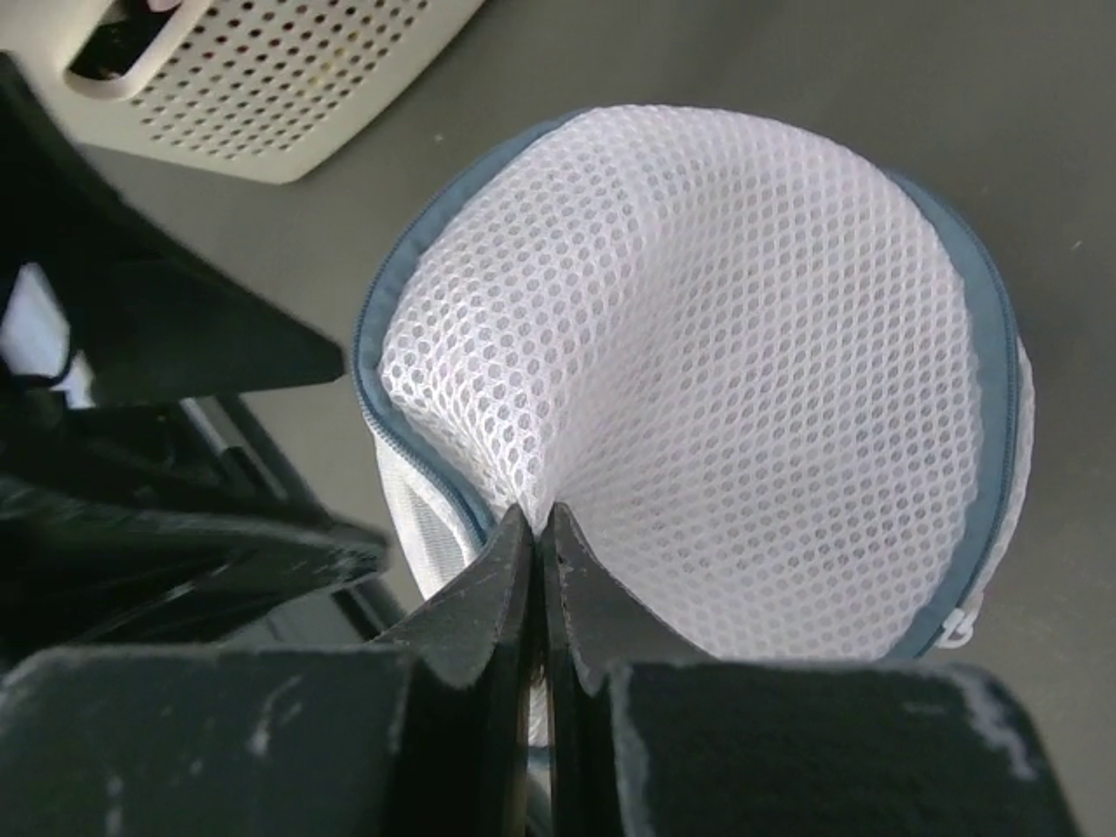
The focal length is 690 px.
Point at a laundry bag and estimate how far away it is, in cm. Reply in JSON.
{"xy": [694, 326], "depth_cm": 15.6}
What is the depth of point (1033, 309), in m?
0.249
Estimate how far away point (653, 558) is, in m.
0.154
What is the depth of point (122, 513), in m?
0.127
